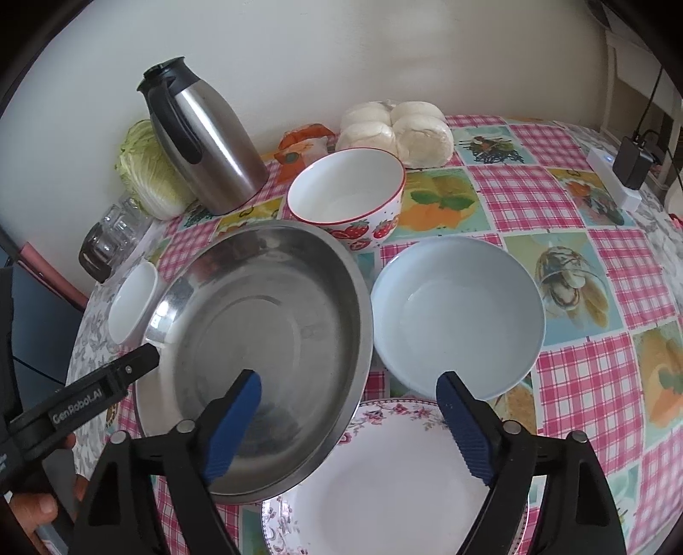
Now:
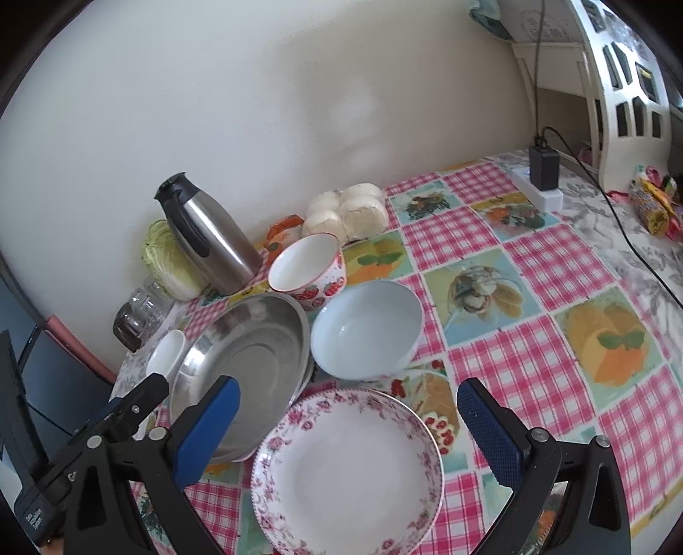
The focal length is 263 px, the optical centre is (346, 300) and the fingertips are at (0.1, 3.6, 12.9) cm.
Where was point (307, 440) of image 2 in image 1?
[340, 458]
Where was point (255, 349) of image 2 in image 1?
[260, 303]
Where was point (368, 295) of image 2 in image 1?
[454, 255]
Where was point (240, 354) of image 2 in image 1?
[236, 307]
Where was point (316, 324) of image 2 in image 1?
[377, 284]
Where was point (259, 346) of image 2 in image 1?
[266, 300]
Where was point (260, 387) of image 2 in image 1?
[268, 367]
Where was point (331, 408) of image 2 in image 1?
[384, 420]
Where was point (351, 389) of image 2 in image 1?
[423, 401]
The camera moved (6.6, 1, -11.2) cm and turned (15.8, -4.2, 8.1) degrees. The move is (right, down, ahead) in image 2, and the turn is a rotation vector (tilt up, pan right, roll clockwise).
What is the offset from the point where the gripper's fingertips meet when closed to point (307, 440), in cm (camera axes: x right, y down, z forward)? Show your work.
Same point in image 1: (340, 458)
Lens distortion: noticeable, but triangulation still works here
With the camera's turn undone = (340, 458) rotated by (-15.8, 4.2, -8.1) degrees = (394, 578)
Shift in y = 578 - 440 = 138 px
Pixels from centre = 578 - 300 = 278 px
Depth = (focal length * move down - pixels from centre * move ahead) / shift = (263 * 1 - 278 * (-11.2)) / 138 = (263 - (-3113.6)) / 138 = 3376.6 / 138 = 24.5 cm
Right of the camera ≈ -4.1 cm
Down from the camera ≈ 14.6 cm
Offset = (right, down, depth) - fingertips = (-4.1, 14.6, 24.5) - (0.1, 3.6, 12.9) = (-4.2, 11.0, 11.6) cm
Between the fingers? no
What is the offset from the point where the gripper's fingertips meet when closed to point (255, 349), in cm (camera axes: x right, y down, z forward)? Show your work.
Same point in image 1: (260, 303)
Lens distortion: small
With the camera's turn undone = (260, 303) rotated by (-15.8, 4.2, -8.1) degrees = (284, 388)
Shift in y = 388 - 349 = 39 px
Pixels from centre = 388 - 300 = 88 px
Depth = (focal length * move down - pixels from centre * move ahead) / shift = (263 * 1 - 88 * (-11.2)) / 39 = (263 - (-985.6)) / 39 = 1248.6 / 39 = 32.0 cm
Right of the camera ≈ -11.7 cm
Down from the camera ≈ 6.2 cm
Offset = (right, down, depth) - fingertips = (-11.7, 6.2, 32.0) - (0.1, 3.6, 12.9) = (-11.8, 2.6, 19.1) cm
Between the fingers? no
